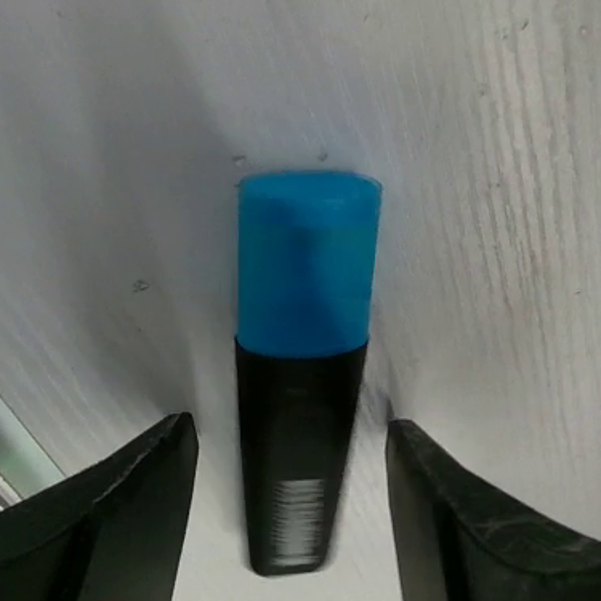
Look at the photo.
(1) Find the depth of the blue-capped black marker at pixel column 308, row 223. (in m) Reply in plain English.
Solution: About 0.112 meters.
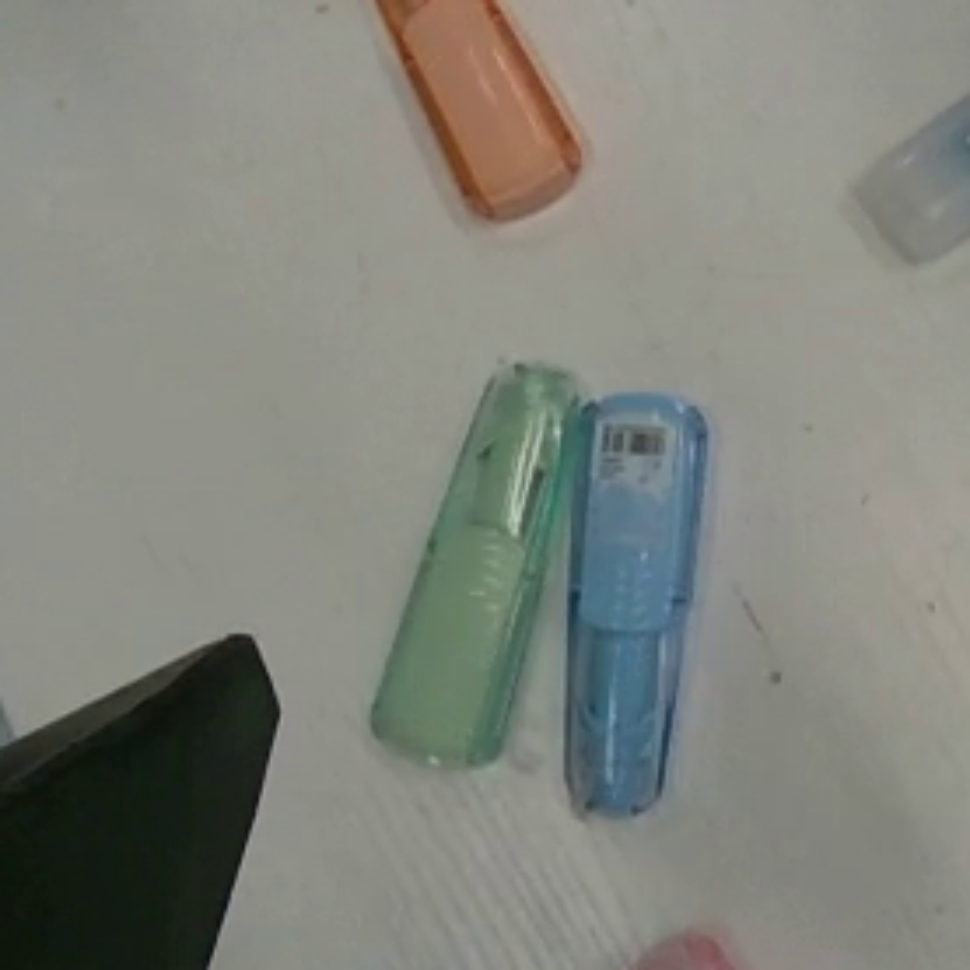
(2) Find the depth of the blue highlighter at pixel column 635, row 506. (in m) Reply in plain English.
Solution: About 0.277 meters.
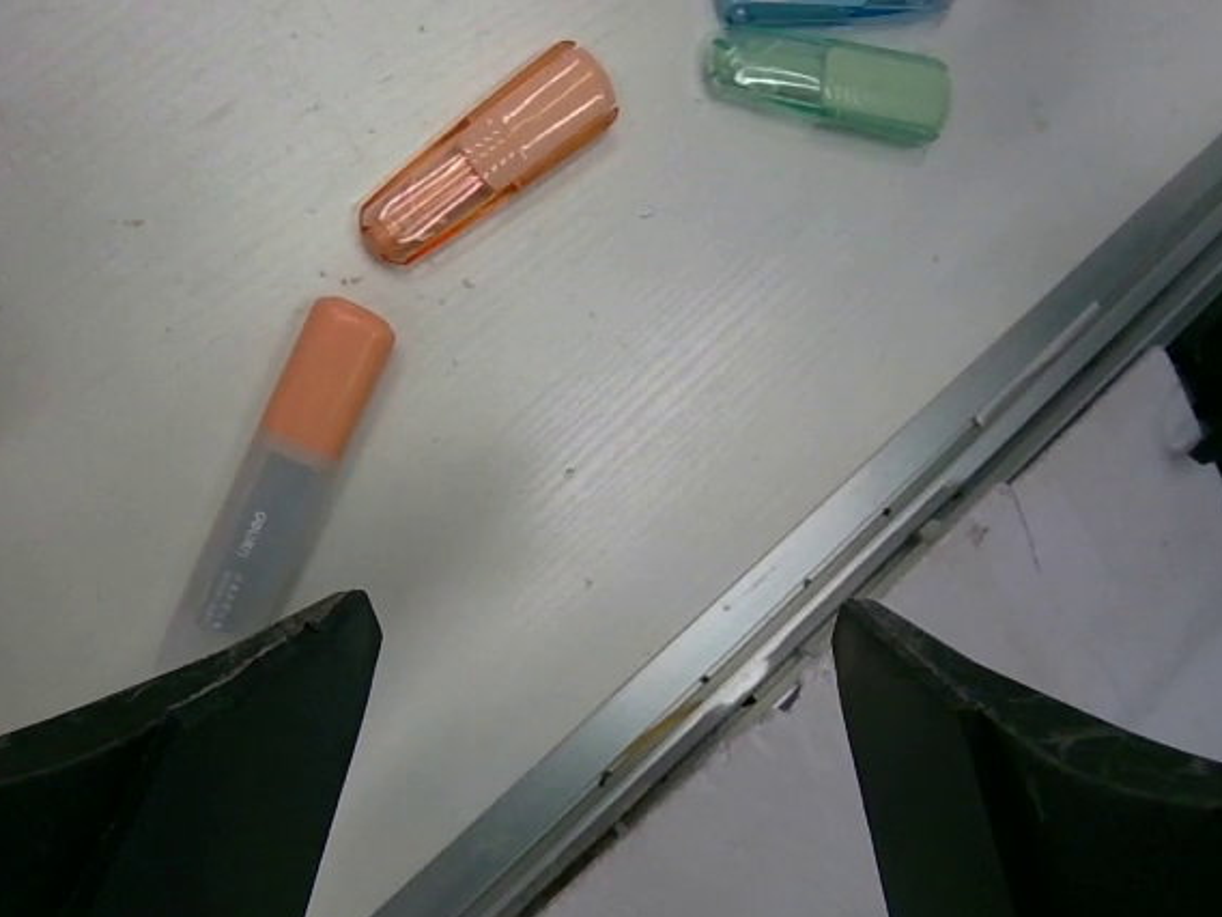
(3) Find the depth of the orange highlighter at pixel column 558, row 104. (in m) Reply in plain English.
Solution: About 0.242 meters.
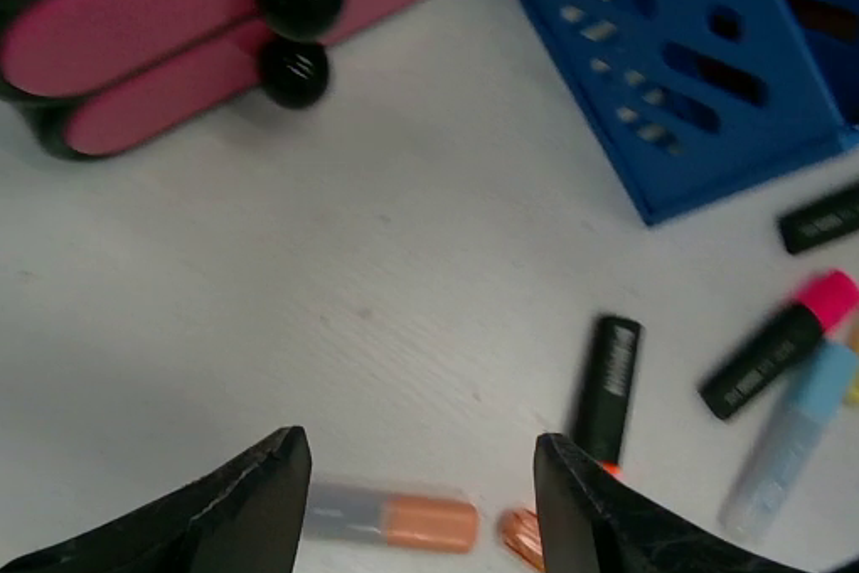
(4) Find the depth of the orange cap at pixel column 433, row 524. (in m) Reply in plain English.
Solution: About 0.298 meters.
